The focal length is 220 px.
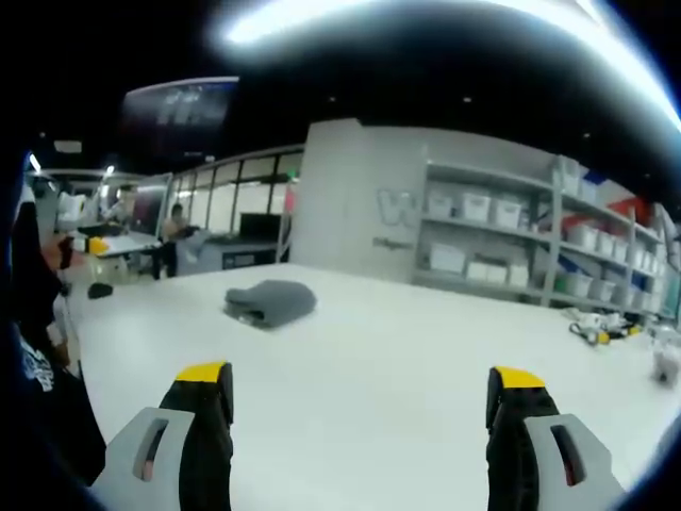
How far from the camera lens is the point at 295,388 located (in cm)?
27.2

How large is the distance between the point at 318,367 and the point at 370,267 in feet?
8.509

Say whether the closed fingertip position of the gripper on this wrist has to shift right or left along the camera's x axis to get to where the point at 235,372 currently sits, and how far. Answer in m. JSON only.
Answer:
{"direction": "left", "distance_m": 0.187}

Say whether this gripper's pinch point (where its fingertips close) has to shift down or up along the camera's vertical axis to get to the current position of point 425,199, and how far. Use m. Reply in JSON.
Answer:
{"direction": "up", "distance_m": 0.855}

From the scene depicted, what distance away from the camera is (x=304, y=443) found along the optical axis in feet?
0.580

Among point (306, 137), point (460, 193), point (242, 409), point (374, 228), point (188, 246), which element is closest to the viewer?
point (242, 409)

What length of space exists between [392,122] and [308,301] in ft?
9.536

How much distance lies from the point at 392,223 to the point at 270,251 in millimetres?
1634

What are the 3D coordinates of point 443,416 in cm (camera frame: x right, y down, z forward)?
(11.6, 19.9, 23.2)

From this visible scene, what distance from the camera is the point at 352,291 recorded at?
87.5 centimetres

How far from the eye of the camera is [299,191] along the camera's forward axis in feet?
10.105

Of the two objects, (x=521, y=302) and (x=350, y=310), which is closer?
(x=350, y=310)

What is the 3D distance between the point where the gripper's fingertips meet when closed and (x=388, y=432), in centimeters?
16.1

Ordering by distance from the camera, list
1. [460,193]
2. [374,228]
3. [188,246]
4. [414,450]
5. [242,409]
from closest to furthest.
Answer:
[414,450] → [242,409] → [188,246] → [460,193] → [374,228]

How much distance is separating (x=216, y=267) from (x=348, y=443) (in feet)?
8.047

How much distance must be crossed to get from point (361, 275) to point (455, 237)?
4.272ft

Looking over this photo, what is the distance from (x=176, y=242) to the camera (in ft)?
7.235

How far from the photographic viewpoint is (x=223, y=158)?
13.479ft

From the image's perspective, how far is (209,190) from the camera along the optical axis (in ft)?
14.458

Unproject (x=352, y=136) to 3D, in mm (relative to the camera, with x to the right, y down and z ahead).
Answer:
(-30, -1821, 2817)

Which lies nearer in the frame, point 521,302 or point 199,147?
point 199,147

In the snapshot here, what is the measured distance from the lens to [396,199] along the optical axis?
2755mm

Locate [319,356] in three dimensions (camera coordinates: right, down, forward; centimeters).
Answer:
(-6.1, 15.8, 37.1)

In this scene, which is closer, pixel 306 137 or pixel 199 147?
pixel 199 147

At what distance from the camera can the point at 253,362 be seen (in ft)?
1.018

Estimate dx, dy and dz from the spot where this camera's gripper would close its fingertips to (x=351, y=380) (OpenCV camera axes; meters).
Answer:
(-0.016, 0.118, 0.183)

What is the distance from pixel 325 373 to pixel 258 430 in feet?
0.510
